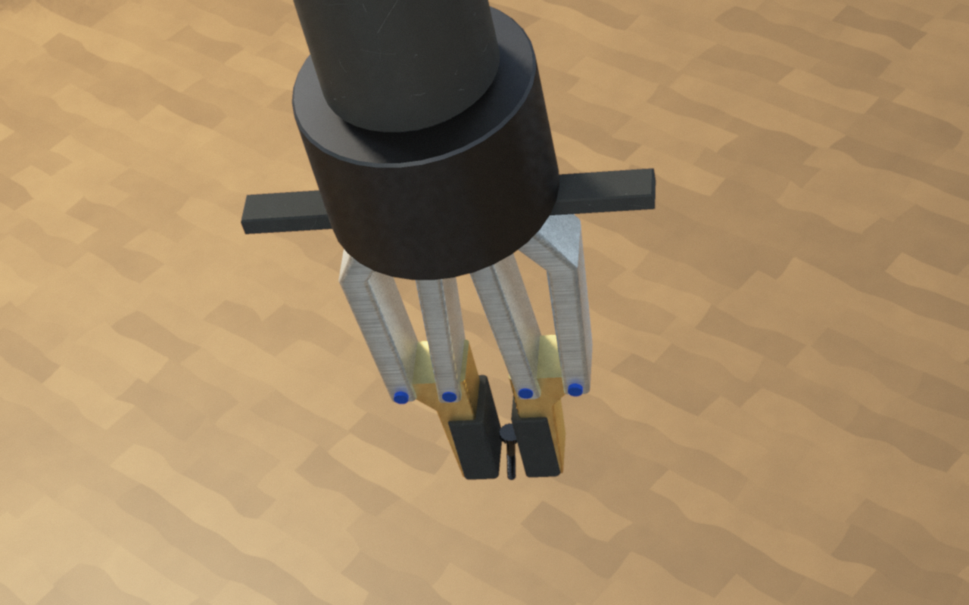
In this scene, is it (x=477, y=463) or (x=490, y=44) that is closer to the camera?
(x=490, y=44)

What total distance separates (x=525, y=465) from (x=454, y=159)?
0.16 m

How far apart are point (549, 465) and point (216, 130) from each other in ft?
4.98

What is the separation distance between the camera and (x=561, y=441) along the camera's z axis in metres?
0.60

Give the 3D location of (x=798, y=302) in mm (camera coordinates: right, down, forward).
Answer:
(287, 0, 1747)

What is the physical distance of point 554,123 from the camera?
1.99m

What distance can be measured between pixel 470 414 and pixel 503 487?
106.1 cm

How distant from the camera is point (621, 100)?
2.00 metres

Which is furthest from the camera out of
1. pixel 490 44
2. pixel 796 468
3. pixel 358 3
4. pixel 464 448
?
pixel 796 468

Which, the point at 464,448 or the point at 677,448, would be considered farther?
the point at 677,448

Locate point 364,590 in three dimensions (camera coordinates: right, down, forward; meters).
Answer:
(-0.100, 0.239, 1.584)

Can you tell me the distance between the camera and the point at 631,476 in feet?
5.34

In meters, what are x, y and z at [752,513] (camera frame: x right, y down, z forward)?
(0.222, 0.175, 1.580)

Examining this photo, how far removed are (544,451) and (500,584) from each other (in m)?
0.99

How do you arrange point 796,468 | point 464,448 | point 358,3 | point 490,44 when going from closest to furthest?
point 358,3, point 490,44, point 464,448, point 796,468

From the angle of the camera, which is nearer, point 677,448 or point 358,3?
point 358,3

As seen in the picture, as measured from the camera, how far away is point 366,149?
0.48 m

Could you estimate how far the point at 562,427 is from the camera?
607mm

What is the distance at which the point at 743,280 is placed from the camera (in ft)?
5.83

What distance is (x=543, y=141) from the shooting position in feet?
1.64

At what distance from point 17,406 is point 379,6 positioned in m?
1.43

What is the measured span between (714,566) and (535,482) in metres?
0.18

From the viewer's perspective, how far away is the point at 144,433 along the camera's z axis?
175.4 cm
